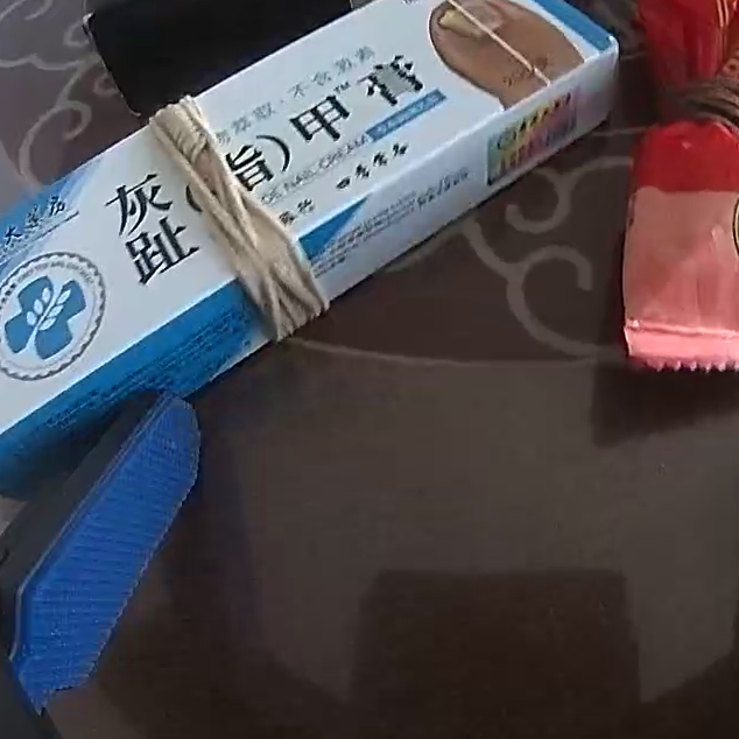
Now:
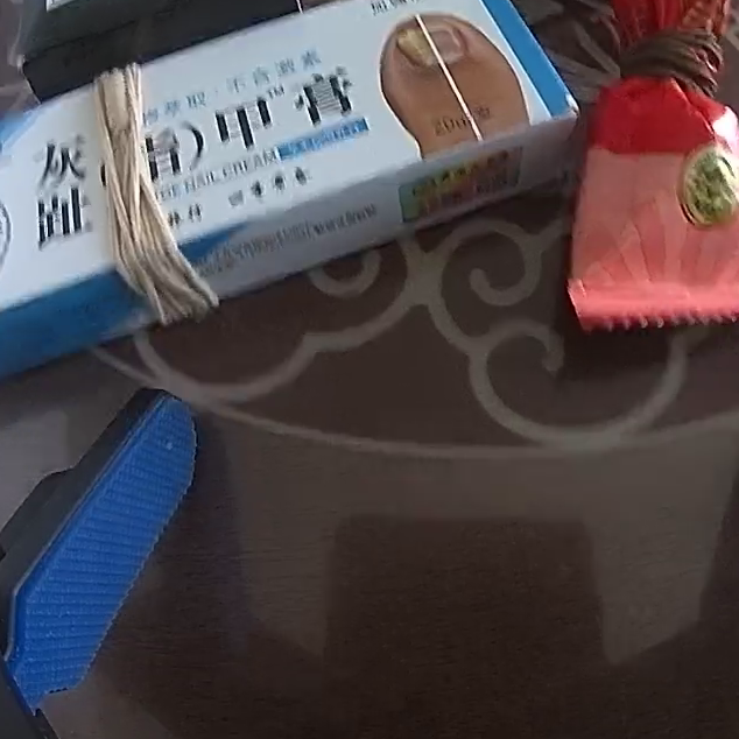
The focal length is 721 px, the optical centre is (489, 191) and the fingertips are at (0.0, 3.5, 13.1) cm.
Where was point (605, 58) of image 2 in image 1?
[628, 30]
